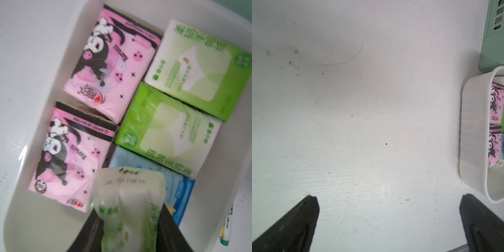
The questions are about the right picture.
Query: How far should I advance the hand so its fingertips are level with the box seen at (x=470, y=127)? Report lengths in cm.
Result: roughly 19.8 centimeters
Query: Quick one: is the box seen at (x=470, y=127) leftward of the tool tip?
Result: no
